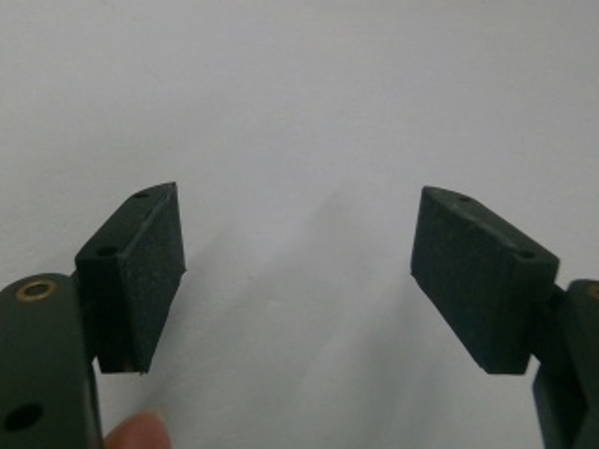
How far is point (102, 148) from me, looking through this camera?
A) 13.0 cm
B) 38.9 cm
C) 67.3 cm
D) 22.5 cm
A) 13.0 cm
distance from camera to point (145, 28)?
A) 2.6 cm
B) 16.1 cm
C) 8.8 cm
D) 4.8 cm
B) 16.1 cm
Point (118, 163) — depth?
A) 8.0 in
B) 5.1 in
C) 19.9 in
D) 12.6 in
B) 5.1 in
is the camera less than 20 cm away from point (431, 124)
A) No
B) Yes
B) Yes
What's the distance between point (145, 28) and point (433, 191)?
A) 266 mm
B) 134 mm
B) 134 mm
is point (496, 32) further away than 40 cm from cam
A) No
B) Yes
A) No
